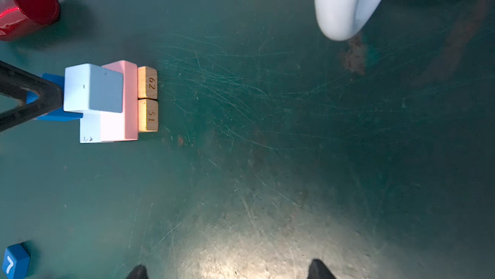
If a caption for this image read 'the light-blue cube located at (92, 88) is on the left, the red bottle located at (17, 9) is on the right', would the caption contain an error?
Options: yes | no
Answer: yes
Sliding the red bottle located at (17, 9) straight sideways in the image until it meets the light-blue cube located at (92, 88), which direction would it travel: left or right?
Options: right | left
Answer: right
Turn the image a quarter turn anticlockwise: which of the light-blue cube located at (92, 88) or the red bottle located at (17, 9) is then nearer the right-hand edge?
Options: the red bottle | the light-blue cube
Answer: the light-blue cube
